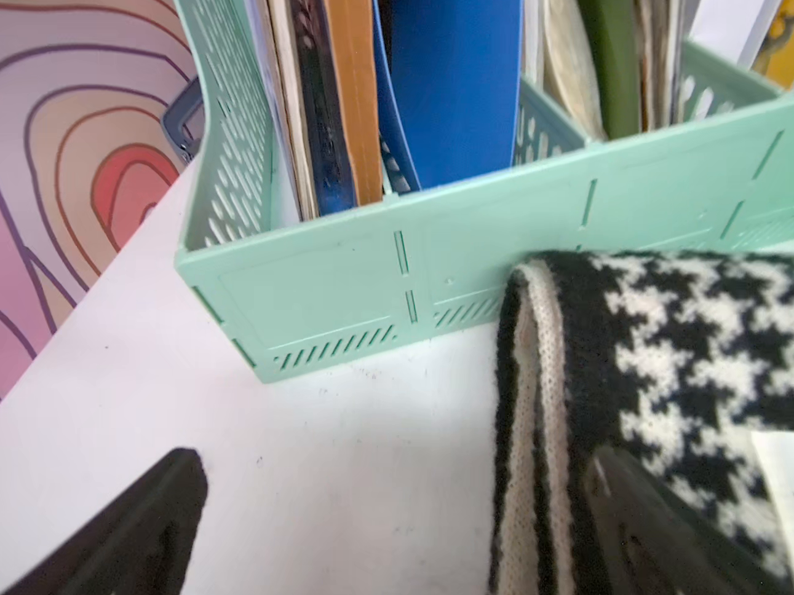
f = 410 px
Input: Please say distance from gripper finger tip until the bright green basket located at (357, 283). I need it in inches.
Output: 3.4 inches, roughly.
